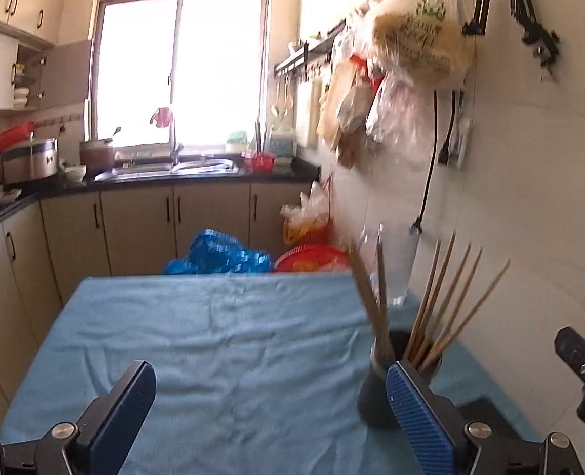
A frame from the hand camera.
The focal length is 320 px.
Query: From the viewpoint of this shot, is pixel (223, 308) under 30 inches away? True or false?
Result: True.
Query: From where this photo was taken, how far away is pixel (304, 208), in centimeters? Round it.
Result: 132
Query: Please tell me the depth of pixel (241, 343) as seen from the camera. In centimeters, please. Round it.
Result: 44
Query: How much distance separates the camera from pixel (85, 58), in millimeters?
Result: 1428
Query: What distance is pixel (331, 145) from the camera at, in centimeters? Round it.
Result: 112
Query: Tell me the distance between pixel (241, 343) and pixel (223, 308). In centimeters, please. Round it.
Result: 10
